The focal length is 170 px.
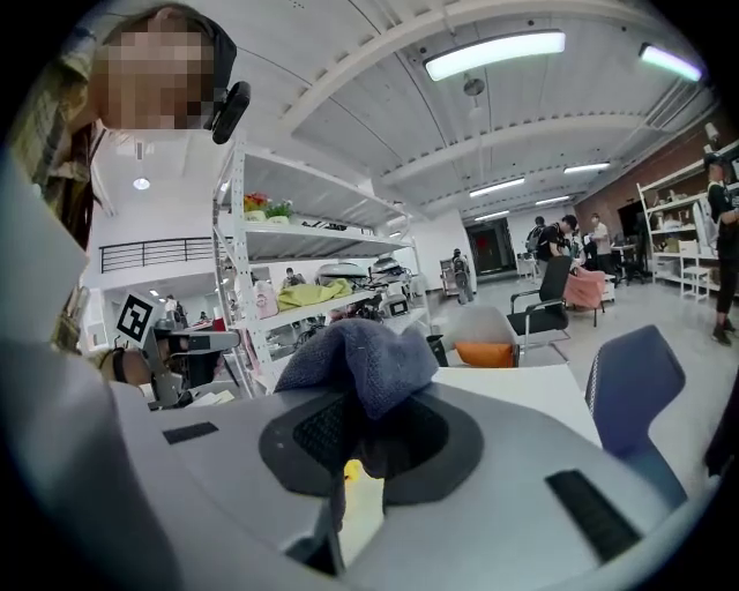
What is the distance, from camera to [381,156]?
2.315 metres

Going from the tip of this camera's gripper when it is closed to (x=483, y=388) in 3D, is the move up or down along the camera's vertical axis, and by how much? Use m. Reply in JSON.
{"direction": "down", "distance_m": 0.205}

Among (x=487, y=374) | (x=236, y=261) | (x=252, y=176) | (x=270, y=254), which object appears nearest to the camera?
(x=487, y=374)

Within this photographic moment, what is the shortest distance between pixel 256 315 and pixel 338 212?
1450 mm

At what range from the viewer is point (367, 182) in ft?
8.203

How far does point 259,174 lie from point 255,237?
1.468 ft

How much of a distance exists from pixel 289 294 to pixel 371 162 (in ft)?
8.358

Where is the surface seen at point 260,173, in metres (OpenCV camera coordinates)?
(-0.670, -0.683, 0.809)

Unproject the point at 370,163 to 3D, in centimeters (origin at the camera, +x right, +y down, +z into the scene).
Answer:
(-6.9, -203.8, 245.7)

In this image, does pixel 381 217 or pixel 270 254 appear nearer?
pixel 270 254

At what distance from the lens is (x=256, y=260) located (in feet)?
3.797

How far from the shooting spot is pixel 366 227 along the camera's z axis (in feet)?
7.914

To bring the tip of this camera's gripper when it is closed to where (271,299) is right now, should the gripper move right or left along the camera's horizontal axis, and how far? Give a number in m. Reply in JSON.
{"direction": "left", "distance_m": 0.456}

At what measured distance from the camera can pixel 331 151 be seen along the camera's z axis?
73.32 inches

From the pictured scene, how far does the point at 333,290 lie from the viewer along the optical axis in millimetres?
1042

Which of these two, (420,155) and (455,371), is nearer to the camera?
(455,371)

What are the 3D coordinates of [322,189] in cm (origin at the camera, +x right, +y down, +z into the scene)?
(-39.5, -76.5, 120.3)

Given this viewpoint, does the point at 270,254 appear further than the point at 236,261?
Yes

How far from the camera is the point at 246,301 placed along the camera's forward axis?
1.957 feet

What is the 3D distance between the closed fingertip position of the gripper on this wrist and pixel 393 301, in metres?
1.952

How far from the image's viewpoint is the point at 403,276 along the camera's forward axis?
5.731ft

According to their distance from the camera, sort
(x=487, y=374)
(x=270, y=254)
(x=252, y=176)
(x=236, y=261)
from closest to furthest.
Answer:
1. (x=487, y=374)
2. (x=236, y=261)
3. (x=252, y=176)
4. (x=270, y=254)

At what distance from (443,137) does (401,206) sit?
4.368 ft

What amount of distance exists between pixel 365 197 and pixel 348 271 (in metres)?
0.752

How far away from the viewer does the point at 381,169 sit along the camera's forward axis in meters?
2.675

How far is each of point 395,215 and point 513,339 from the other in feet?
6.198

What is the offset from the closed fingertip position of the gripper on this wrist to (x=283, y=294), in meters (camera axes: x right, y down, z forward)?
(-0.552, -0.021, 0.897)
